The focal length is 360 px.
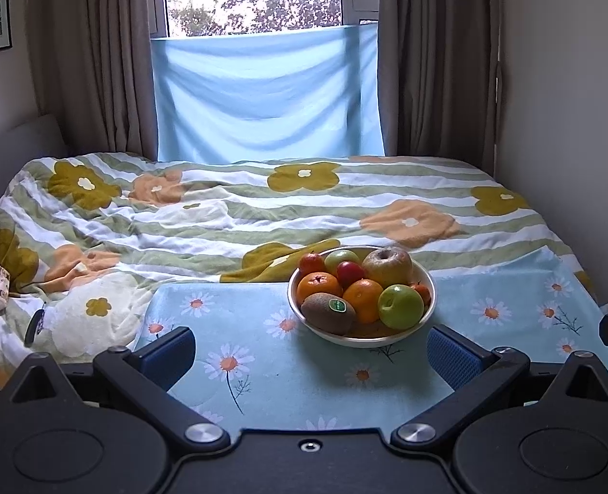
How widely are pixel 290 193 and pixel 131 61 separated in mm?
1025

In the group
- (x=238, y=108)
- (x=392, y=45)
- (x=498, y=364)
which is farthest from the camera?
(x=238, y=108)

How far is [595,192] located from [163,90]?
6.222 ft

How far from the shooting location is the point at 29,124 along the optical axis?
1.227 meters

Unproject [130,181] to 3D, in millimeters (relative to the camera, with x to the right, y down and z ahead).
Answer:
(-736, -277, 1389)

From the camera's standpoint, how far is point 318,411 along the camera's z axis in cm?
36.2

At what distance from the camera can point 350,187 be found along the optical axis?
1.245 metres

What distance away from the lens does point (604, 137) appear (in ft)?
2.527

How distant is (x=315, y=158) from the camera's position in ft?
4.846

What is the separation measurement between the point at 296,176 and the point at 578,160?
103.5 cm

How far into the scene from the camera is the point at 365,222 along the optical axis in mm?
1063

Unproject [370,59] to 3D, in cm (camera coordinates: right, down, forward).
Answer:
(31.9, -90.5, 155.0)

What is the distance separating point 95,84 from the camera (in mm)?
1376

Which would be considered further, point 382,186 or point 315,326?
point 382,186

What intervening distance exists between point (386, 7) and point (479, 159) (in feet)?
2.758

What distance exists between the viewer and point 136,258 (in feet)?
3.253

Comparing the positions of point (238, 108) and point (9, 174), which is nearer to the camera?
point (9, 174)

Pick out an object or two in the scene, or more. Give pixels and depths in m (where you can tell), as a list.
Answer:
- light blue daisy cloth (268, 348): 0.445 m
- large yellow apple (387, 266): 0.466 m
- green apple (401, 307): 0.397 m
- kiwi (328, 312): 0.411 m
- white bowl (430, 299)
- flowered striped quilt (220, 212): 1.158 m
